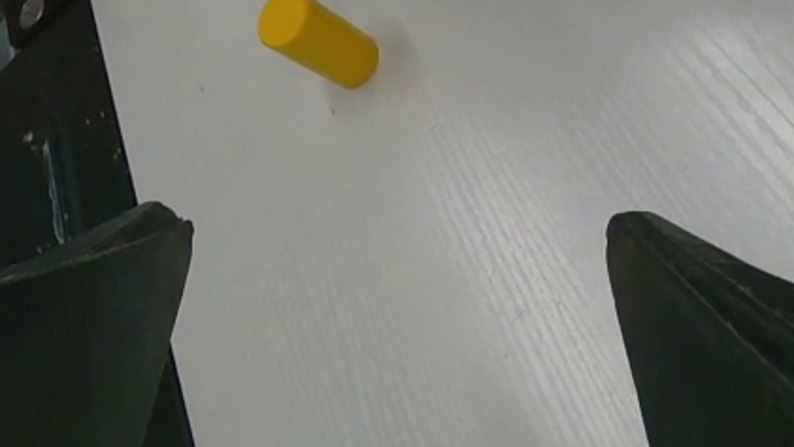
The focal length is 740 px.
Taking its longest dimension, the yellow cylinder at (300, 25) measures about 6 cm.
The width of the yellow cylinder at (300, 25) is 3 cm.
